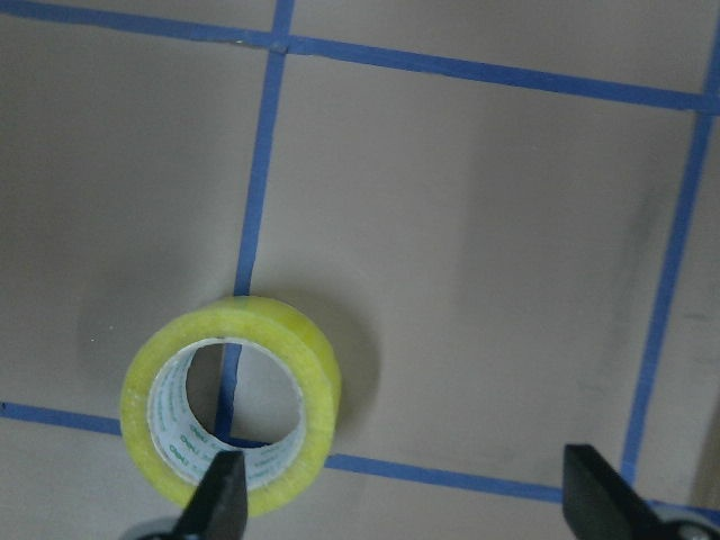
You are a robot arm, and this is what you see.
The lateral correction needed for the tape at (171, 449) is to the left.
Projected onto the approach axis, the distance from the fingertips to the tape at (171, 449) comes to 11 cm.
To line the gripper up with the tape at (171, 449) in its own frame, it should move 11 cm to the left and 5 cm down.
